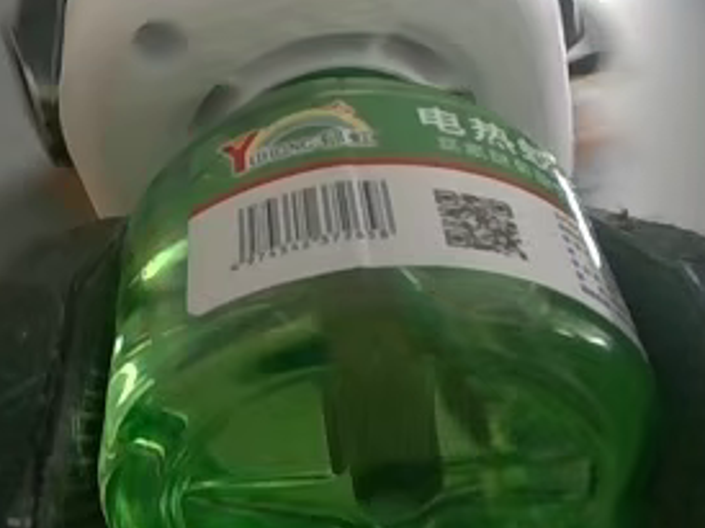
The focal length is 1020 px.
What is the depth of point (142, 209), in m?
0.084
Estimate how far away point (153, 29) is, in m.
0.103
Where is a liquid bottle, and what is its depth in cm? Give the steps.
Pixel: (472, 444)
Edge pixels: (120, 329), (652, 389)
Size in the image = √((652 - 120)² + (389 - 329)²) = 535 px
True size ≈ 3.8 cm
Distance from the camera = focal length · true size / size in the image = 1020 · 3.8 / 535 = 7.2 cm
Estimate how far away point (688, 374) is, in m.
0.070
